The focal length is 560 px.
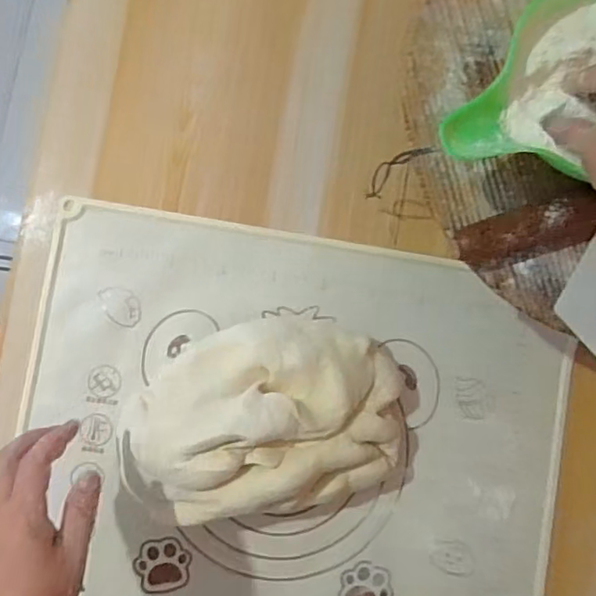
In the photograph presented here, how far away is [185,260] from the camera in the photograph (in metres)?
0.53

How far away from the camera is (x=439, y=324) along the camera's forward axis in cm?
54.3

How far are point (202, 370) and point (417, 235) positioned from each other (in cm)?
24.3

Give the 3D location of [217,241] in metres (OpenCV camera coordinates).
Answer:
(-0.076, -0.053, 0.527)

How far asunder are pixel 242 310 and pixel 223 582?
249 mm

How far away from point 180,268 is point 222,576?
0.28 meters

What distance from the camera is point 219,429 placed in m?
0.43

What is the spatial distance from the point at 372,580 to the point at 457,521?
0.10 m

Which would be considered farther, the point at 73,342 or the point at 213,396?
the point at 73,342

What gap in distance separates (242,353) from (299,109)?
0.25 meters

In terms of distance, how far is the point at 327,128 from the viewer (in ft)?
1.81

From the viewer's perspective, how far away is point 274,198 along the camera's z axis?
1.770ft

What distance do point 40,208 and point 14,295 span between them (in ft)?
0.27

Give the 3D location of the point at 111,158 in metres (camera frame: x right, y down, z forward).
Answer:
(-0.179, -0.134, 0.538)

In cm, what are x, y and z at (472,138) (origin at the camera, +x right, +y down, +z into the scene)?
(11.3, -10.4, 36.6)

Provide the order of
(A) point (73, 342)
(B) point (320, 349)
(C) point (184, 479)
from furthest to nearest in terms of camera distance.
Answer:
(A) point (73, 342) → (B) point (320, 349) → (C) point (184, 479)

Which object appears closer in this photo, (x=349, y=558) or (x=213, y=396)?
(x=213, y=396)

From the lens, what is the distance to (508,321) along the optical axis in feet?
1.79

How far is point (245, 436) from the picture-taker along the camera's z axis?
1.394 feet

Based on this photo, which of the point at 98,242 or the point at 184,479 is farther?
the point at 98,242

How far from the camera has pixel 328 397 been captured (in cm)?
46.3

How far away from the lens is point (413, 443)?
1.756ft

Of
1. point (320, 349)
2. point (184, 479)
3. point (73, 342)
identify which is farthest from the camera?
point (73, 342)
